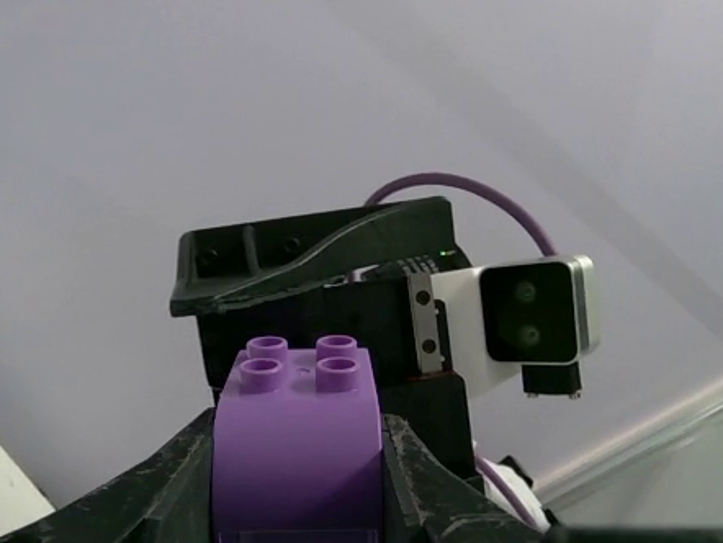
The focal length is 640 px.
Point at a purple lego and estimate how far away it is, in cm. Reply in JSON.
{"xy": [296, 468], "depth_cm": 11.9}
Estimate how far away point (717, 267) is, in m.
0.842
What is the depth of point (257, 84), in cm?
64.8
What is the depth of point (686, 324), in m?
0.863
